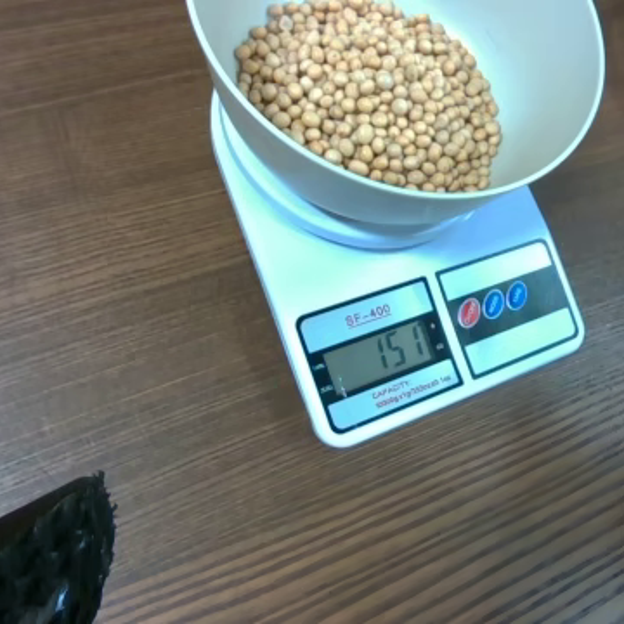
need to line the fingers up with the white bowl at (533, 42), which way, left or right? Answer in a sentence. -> With the gripper as reference, the white bowl at (533, 42) sits to the right.
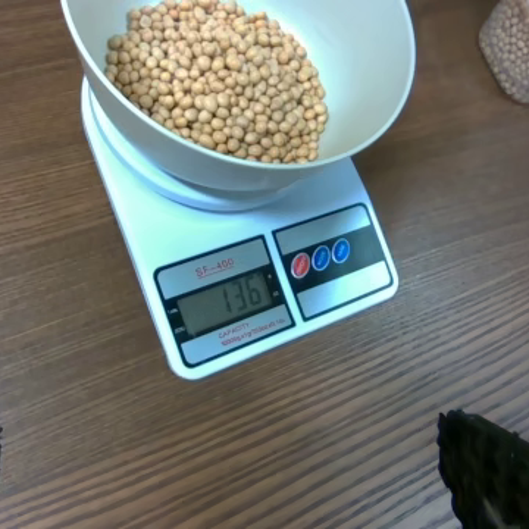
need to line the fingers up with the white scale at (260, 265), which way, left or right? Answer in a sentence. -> With the gripper as reference, the white scale at (260, 265) sits to the right.
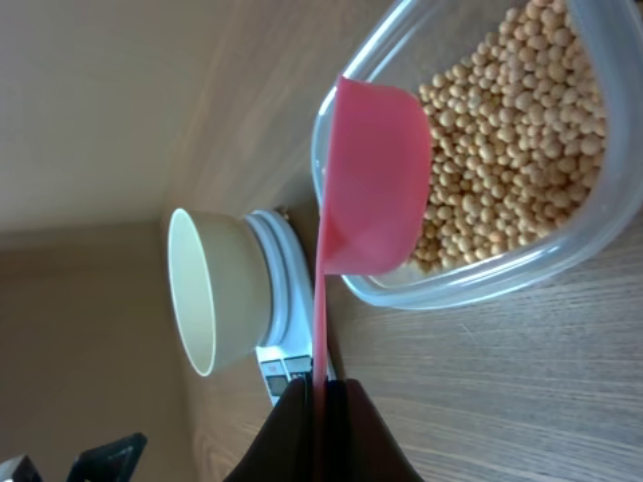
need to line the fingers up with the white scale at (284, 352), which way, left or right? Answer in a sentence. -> With the gripper as reference, the white scale at (284, 352) sits to the left.
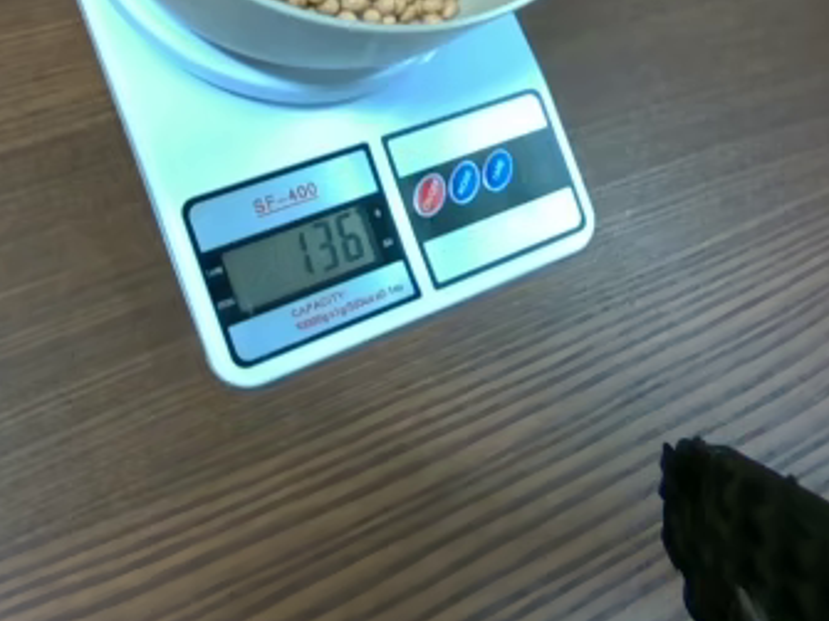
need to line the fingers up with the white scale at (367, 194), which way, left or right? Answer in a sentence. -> With the gripper as reference, the white scale at (367, 194) sits to the right.
